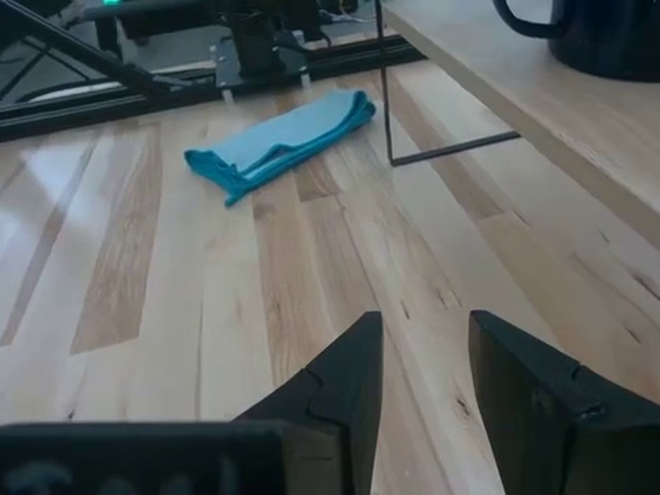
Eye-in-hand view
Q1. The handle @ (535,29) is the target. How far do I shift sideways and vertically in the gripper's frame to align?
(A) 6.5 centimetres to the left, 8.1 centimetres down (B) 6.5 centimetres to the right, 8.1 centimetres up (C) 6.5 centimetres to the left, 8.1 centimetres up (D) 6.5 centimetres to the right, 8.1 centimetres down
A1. B

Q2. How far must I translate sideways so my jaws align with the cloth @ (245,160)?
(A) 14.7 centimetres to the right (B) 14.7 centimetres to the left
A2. B

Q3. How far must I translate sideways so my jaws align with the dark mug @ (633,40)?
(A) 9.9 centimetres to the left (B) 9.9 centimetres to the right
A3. B

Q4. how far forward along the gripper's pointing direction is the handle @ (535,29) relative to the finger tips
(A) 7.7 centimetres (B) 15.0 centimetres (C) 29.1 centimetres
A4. B

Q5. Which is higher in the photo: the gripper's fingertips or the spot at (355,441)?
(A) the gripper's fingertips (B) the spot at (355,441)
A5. A

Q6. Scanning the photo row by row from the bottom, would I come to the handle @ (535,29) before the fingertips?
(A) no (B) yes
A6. A

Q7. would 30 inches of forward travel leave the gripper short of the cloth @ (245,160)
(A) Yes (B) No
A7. B

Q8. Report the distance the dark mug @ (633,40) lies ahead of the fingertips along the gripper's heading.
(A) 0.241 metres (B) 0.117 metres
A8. B

